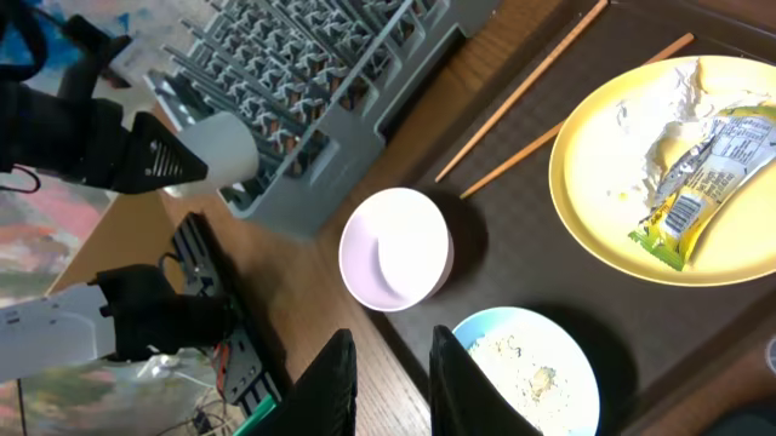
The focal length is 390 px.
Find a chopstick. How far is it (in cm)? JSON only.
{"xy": [685, 40], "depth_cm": 33.2}
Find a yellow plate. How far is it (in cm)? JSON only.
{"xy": [734, 256], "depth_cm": 27.8}
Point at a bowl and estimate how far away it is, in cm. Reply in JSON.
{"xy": [397, 241], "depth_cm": 42.1}
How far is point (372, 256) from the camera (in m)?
0.430
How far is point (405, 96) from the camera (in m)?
0.451
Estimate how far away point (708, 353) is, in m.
0.275
